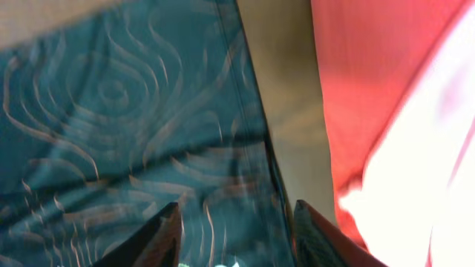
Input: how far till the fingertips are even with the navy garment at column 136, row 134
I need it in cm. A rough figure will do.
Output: 14 centimeters
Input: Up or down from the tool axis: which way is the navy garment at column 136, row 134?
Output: down
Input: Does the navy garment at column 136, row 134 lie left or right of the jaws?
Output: left
